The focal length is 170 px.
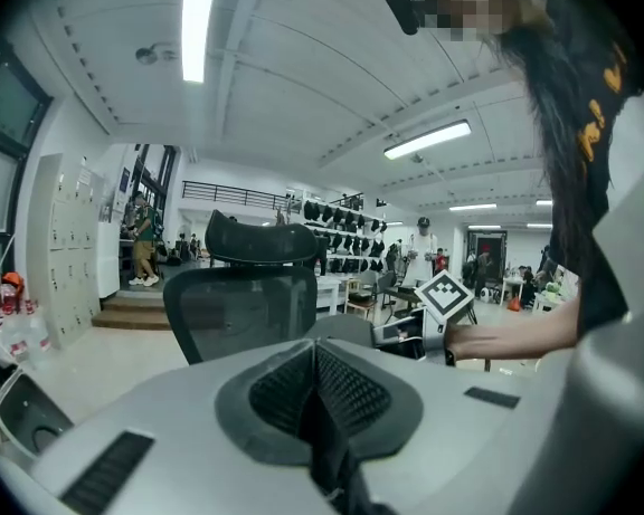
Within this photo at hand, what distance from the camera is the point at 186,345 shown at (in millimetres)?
308

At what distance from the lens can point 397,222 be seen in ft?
16.29

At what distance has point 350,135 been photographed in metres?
2.24

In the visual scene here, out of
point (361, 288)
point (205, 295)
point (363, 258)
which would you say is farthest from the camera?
point (363, 258)

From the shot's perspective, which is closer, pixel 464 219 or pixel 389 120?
pixel 389 120

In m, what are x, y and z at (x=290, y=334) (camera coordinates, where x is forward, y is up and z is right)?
(0.575, -0.282, -0.114)

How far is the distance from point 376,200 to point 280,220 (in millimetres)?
2699

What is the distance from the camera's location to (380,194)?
3.98 m

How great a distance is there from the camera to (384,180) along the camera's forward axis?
363.6 cm

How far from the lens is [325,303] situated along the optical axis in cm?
288.7

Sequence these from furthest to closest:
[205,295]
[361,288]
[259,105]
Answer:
[361,288], [259,105], [205,295]

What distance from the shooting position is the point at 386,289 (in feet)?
6.78

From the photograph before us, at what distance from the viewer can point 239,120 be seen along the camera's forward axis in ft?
6.04

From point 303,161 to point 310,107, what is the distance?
133.6cm

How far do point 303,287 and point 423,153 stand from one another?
3.12 meters

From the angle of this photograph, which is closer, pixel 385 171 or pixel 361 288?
pixel 361 288

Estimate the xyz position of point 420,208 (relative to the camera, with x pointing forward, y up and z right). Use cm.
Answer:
(444.3, 142.3, 287.9)

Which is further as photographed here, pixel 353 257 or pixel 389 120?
pixel 353 257

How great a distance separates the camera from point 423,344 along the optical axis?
0.661ft

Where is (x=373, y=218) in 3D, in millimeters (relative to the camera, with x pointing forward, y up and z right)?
(3255, 780, 1039)

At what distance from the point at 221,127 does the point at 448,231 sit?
6092 millimetres

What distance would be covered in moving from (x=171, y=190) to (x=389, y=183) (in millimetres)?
6873

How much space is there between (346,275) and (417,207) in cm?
331.6
